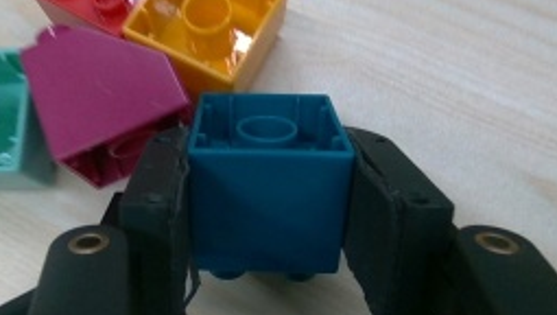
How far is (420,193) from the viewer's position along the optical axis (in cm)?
7.4

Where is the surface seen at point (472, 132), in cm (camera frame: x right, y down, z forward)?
(5.3, -0.7, 13.8)

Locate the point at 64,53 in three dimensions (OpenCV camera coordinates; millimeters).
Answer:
(-48, -23, 102)

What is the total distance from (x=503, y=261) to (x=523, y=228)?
7.3 centimetres

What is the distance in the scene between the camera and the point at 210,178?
8.3 cm

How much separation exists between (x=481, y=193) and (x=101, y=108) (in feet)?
0.33

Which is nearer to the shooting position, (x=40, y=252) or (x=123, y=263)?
(x=123, y=263)

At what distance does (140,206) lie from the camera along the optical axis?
0.221 feet

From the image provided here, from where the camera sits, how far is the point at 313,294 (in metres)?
0.12

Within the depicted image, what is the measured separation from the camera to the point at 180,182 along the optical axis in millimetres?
74

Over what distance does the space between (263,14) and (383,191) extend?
6.9cm

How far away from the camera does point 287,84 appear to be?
0.453 ft

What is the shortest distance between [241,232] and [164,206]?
0.076 ft

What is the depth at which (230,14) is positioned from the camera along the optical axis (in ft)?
0.39

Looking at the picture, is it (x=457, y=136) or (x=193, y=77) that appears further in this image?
(x=457, y=136)

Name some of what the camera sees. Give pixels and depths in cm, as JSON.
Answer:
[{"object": "blue brick", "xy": [269, 189], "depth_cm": 8.4}]

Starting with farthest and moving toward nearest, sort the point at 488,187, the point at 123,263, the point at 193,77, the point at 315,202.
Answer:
the point at 488,187
the point at 193,77
the point at 315,202
the point at 123,263

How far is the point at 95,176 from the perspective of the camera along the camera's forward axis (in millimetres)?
111
